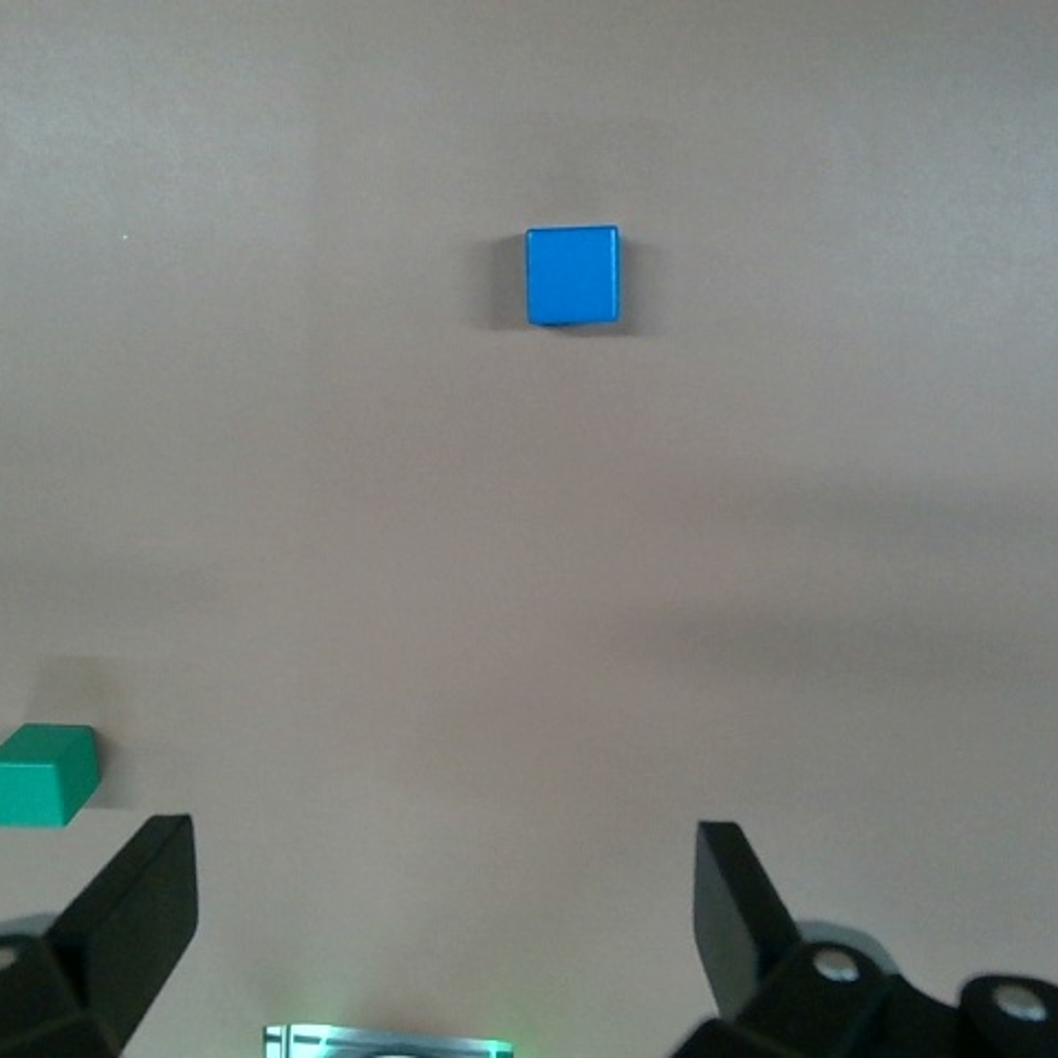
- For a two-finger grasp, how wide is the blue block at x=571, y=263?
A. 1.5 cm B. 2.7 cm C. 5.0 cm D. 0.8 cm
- C. 5.0 cm
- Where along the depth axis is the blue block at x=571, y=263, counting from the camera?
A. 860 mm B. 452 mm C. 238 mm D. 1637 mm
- B. 452 mm
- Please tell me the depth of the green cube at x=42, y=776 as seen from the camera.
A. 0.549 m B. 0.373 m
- A. 0.549 m
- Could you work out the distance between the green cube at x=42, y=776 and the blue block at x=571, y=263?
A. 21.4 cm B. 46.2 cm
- B. 46.2 cm
